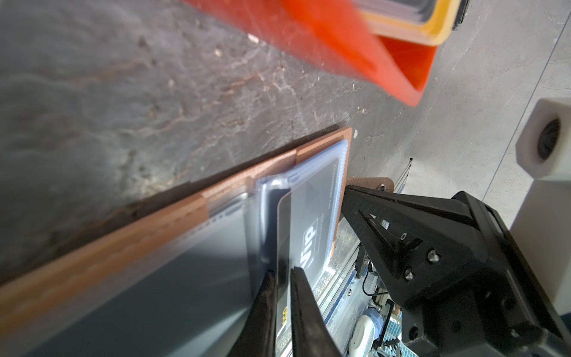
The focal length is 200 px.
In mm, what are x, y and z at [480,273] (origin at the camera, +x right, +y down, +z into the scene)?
(102, 51, 104)

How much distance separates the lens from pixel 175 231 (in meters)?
0.05

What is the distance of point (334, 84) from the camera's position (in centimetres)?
10.5

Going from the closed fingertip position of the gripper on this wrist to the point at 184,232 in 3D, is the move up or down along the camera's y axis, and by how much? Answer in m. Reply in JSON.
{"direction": "up", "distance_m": 0.035}

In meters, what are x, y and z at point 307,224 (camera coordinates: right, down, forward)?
(0.012, 0.027, 0.104)

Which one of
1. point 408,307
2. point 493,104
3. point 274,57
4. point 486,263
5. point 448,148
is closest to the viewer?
point 274,57

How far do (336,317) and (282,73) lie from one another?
12.45 inches

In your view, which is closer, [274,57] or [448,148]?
[274,57]

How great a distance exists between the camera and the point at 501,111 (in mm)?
451

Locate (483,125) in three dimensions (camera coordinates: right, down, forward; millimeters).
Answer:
(473, -97, 474)

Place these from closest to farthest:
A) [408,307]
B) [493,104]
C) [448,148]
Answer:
[408,307] → [493,104] → [448,148]

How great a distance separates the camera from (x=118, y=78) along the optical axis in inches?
1.53

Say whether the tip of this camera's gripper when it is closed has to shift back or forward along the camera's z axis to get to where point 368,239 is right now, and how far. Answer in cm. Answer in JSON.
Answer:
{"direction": "forward", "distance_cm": 5.1}

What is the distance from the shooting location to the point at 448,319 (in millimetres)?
111

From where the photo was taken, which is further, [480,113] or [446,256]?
[480,113]

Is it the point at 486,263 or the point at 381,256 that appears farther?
the point at 381,256

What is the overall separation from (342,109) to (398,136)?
234 millimetres

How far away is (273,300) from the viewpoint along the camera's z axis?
80mm

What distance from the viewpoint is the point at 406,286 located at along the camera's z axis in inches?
5.12

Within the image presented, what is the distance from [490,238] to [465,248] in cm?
2.5

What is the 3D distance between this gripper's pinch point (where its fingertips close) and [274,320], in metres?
0.02

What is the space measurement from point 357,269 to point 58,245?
336 mm

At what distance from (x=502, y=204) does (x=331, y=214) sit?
0.62 meters

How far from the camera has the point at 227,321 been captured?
3.10 inches

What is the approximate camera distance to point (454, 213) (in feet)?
0.42

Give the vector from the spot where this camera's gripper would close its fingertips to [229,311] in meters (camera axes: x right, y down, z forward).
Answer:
(-0.021, 0.001, -0.017)

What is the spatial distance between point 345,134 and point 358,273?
0.869 feet
